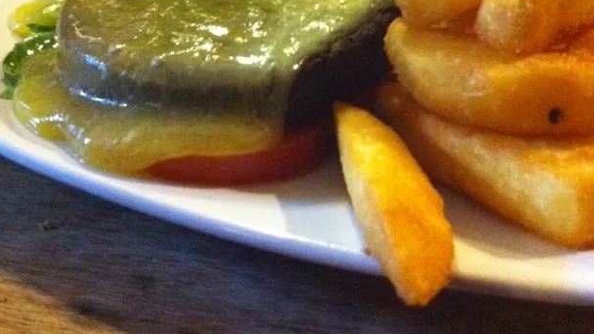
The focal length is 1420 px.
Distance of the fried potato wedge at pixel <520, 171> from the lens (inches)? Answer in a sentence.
I'd estimate 14.6 inches.

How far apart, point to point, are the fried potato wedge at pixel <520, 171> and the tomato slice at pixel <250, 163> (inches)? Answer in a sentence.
I'd say 3.1 inches.

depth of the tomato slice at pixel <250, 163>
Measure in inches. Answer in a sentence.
Its depth is about 15.8 inches.

